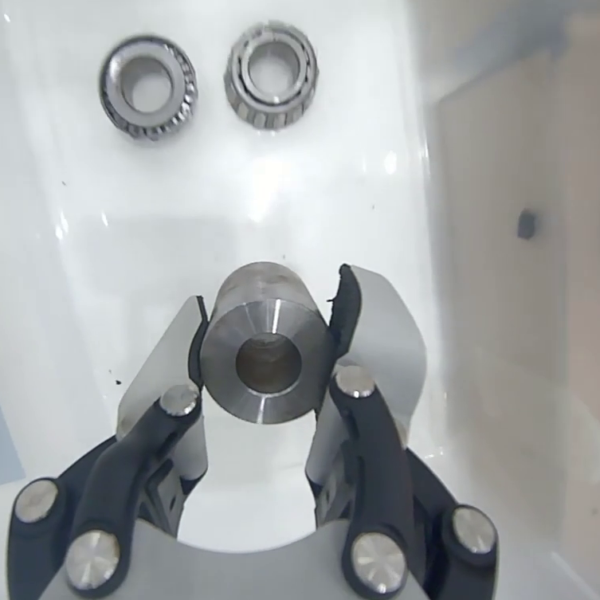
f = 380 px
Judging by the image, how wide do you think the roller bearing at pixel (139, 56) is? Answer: approximately 36 mm
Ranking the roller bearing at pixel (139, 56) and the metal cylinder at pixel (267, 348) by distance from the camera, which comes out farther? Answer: the roller bearing
